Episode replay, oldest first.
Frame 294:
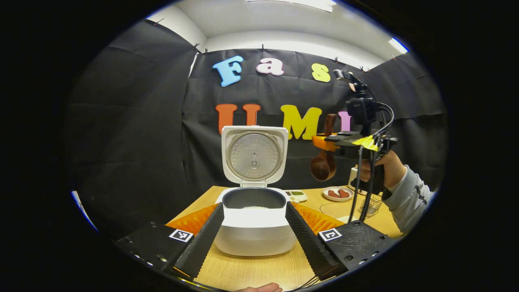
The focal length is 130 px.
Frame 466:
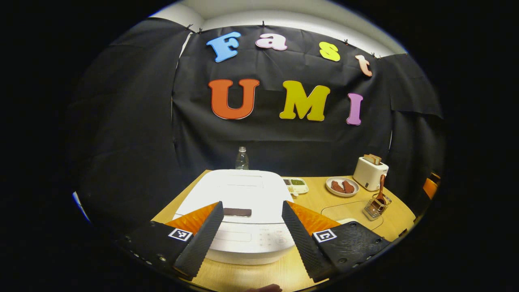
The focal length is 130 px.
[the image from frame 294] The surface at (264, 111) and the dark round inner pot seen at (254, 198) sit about 64.7 cm from each other.
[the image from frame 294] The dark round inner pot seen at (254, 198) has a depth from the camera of 44.6 cm.
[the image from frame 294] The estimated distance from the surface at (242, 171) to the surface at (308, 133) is 65.0 cm.
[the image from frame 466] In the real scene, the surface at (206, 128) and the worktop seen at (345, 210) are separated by 85.9 cm, point to point.
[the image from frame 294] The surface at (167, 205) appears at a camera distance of 63.4 cm.
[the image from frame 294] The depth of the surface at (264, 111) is 85.1 cm.
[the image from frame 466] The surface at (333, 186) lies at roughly 53.3 cm from the camera.
